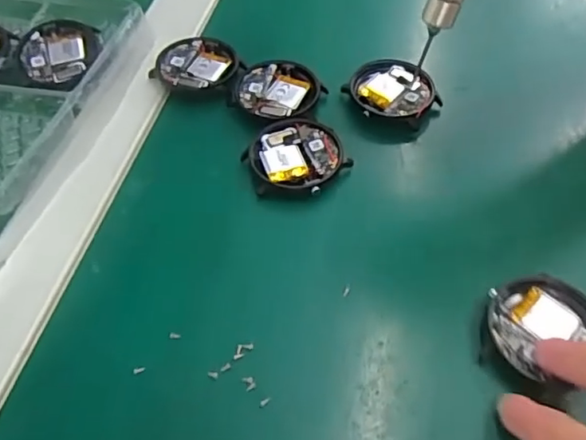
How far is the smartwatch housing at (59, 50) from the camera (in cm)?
31.0
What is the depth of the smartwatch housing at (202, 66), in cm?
30.6
